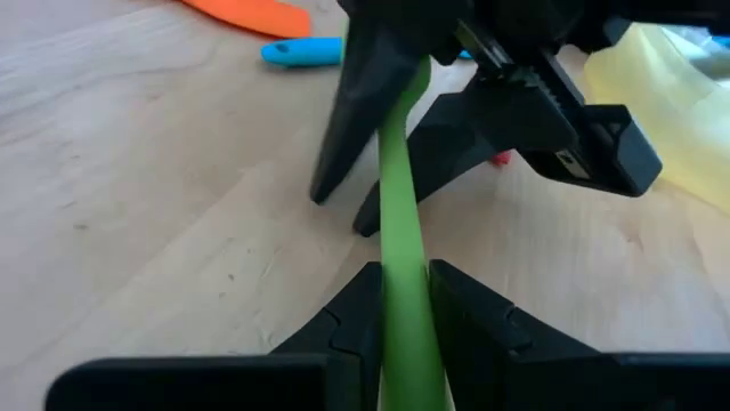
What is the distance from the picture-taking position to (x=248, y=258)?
12.1cm

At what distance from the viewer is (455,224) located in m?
0.168

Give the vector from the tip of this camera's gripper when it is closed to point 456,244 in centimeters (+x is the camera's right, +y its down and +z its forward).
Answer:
(2.8, -0.3, 5.1)

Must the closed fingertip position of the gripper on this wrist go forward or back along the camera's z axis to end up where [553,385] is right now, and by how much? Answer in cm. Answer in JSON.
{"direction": "back", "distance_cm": 6.4}

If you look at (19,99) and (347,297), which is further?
(19,99)

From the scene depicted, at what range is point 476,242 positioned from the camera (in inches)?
6.53

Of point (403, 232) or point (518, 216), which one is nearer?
point (403, 232)

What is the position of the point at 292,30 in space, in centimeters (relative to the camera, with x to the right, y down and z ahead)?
(-4.3, -10.2, 21.0)

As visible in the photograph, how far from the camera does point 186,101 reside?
0.152 m

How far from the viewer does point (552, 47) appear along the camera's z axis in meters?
0.127

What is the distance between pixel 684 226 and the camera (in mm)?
252

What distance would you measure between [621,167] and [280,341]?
135mm

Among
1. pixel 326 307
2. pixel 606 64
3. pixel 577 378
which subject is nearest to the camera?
pixel 577 378

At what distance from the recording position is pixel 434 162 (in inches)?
5.48

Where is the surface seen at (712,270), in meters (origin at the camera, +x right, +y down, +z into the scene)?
(0.217, 0.038, 0.230)

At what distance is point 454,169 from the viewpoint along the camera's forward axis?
13.9 cm

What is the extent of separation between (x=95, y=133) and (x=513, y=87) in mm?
148

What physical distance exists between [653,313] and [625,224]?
6.2 centimetres

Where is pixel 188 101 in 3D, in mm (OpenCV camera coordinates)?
(-74, -45, 152)

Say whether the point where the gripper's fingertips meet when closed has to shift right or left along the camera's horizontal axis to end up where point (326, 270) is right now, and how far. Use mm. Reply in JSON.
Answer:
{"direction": "left", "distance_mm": 25}

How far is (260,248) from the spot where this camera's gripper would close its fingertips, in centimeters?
4.9

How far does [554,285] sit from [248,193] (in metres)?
0.140

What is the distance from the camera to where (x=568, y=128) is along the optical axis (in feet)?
0.427

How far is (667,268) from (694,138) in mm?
141

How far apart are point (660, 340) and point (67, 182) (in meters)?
0.250

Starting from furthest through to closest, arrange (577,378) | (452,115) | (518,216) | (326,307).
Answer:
1. (518,216)
2. (452,115)
3. (326,307)
4. (577,378)
